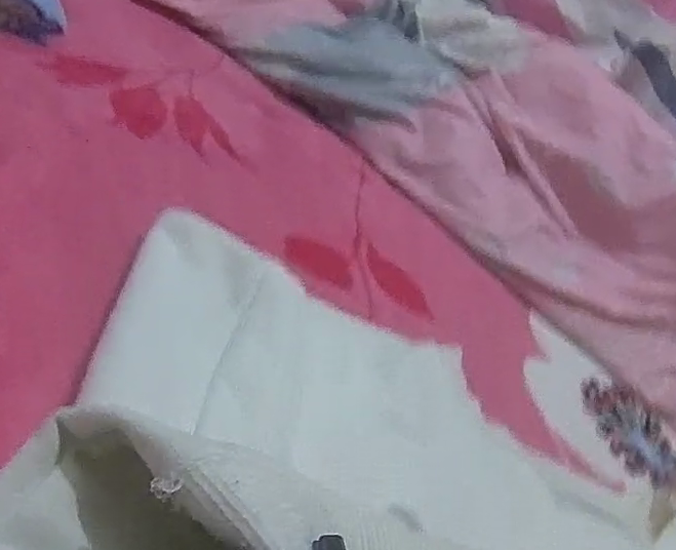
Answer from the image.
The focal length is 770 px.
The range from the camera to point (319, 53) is 59.3 centimetres.
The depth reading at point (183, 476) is 12.3 centimetres.
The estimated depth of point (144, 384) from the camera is 20.5 centimetres.
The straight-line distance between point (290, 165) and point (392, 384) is 21.4 centimetres.
